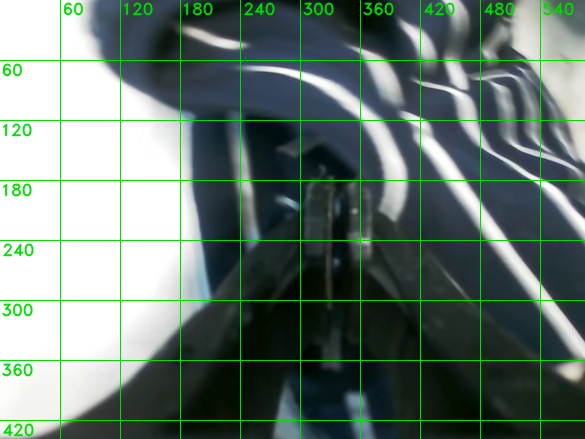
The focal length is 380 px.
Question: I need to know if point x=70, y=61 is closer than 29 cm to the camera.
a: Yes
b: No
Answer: a: Yes

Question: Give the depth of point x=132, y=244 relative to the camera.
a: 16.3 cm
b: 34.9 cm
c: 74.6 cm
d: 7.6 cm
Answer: a: 16.3 cm

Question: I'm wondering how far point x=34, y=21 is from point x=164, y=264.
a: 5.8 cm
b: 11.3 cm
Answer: b: 11.3 cm

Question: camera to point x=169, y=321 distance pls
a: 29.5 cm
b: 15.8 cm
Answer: b: 15.8 cm

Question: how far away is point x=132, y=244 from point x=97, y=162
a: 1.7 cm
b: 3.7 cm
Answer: b: 3.7 cm

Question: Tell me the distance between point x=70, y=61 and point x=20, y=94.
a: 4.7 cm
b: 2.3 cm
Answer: b: 2.3 cm

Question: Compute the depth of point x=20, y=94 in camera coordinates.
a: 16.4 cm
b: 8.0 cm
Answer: a: 16.4 cm

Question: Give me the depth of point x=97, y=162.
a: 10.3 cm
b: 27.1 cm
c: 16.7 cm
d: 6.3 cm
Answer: c: 16.7 cm

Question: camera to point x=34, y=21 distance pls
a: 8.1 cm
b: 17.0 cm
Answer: b: 17.0 cm

